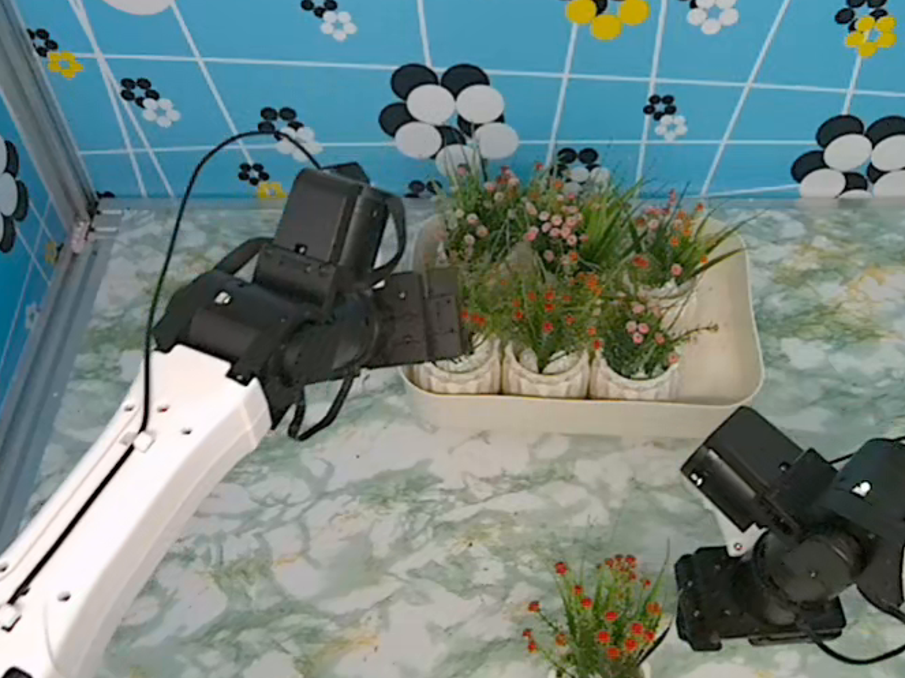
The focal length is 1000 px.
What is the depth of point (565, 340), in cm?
94.5
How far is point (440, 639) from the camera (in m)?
0.895
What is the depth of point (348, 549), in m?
0.956
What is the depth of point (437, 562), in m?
0.941
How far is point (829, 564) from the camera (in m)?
0.567
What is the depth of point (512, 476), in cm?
99.7
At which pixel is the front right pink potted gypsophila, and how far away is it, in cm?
(586, 231), 99.8 cm
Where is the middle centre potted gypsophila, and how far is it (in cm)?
(639, 328), 93.2 cm
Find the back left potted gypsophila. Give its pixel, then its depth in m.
(489, 220), 1.028 m
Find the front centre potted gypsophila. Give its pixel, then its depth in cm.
(598, 635), 73.8 cm
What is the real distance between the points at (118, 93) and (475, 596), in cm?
69.4
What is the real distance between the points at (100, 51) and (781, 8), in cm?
73.7
